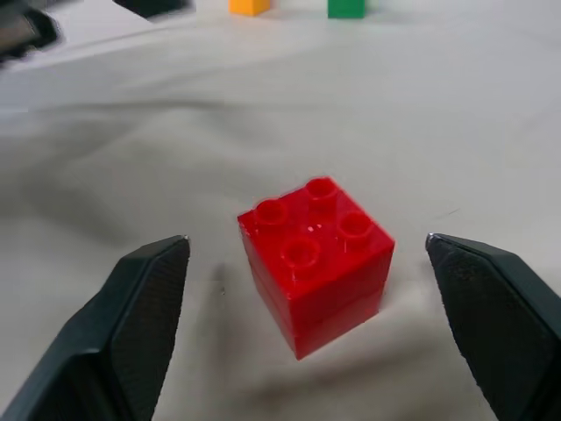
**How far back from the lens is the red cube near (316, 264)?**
About 0.080 metres.

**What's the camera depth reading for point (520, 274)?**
About 0.068 metres.

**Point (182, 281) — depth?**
About 0.094 metres.

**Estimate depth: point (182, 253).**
About 0.097 metres.

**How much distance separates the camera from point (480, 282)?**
About 0.075 metres.

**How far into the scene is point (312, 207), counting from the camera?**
About 0.093 metres.

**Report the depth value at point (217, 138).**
About 0.183 metres.

